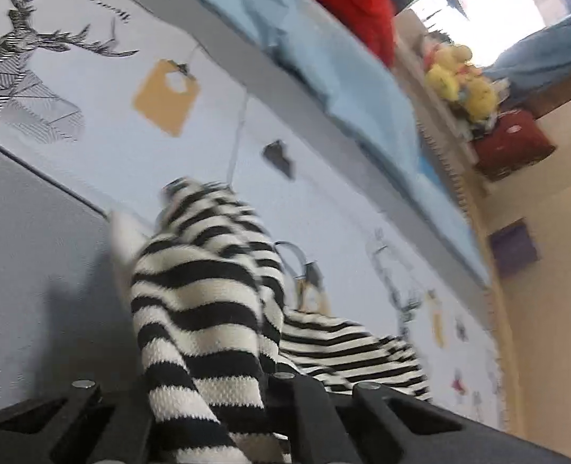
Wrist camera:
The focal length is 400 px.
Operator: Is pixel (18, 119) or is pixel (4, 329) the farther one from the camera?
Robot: pixel (18, 119)
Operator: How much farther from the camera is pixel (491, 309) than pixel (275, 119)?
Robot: 24.7 in
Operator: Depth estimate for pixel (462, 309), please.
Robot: 35.2 in
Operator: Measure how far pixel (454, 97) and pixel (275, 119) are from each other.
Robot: 44.2 in
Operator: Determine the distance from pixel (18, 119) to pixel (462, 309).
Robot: 37.7 in
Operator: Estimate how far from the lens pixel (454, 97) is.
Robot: 54.0 in
